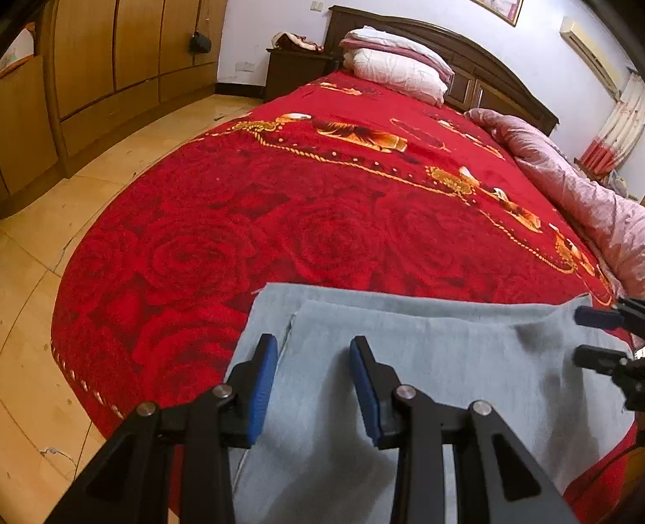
Q: The bed at column 322, row 207 — depth?
A: About 7.9 inches.
Q: Which one's nearer, the grey pants at column 440, row 368 or the spot at pixel column 402, row 276?
A: The grey pants at column 440, row 368.
Q: How far back from the lens is the spot at pixel column 431, row 325?
A: About 5.6 inches.
